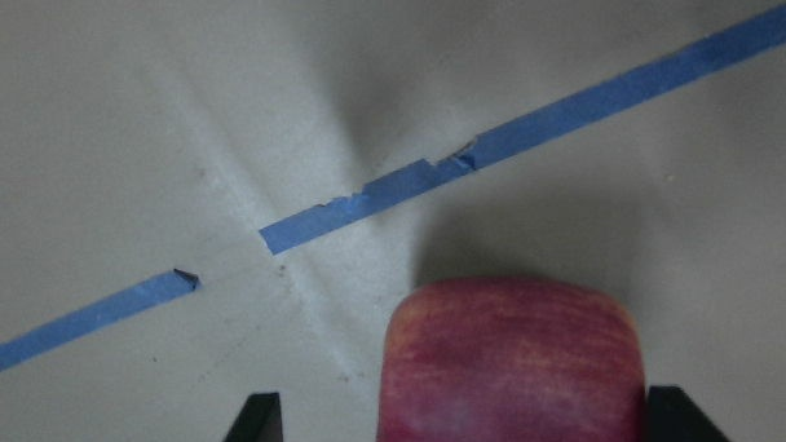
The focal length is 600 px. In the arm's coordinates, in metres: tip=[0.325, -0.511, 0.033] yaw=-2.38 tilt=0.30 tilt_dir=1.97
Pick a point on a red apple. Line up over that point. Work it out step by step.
Red apple: at (512, 392)
Where the gripper would land: (461, 406)
Gap right in the image ≈ 0.012 m
Gap up in the image ≈ 0.014 m
Image right, in the arm's axes = (cos(yaw), sin(yaw)) = (cos(-2.38), sin(-2.38)) = (-0.724, -0.690)
Image up, in the arm's axes = (-sin(yaw), cos(yaw)) = (0.690, -0.724)
Move = gap right × image right + gap up × image up = 0.012 × (-0.724, -0.690) + 0.014 × (0.690, -0.724) = (0.001, -0.018) m
Target = tip + move = (0.325, -0.511) + (0.001, -0.018) = (0.326, -0.529) m
Distance to move = √(0.001² + (-0.018)²) = 0.018 m
Lined up before moving (within 0.02 m)? 0.018 < 0.02, so yes
